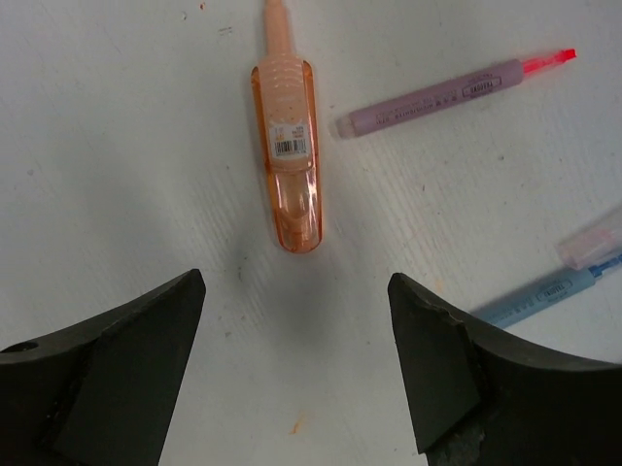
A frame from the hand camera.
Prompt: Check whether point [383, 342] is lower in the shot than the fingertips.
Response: yep

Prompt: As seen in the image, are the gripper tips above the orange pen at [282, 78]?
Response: nope

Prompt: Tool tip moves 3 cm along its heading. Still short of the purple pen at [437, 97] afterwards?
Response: yep

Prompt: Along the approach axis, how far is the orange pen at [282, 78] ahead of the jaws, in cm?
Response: around 7.2 cm

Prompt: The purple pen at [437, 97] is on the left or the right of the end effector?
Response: right

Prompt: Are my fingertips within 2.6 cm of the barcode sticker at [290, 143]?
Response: nope

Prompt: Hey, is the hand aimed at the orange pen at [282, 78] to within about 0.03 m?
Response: nope

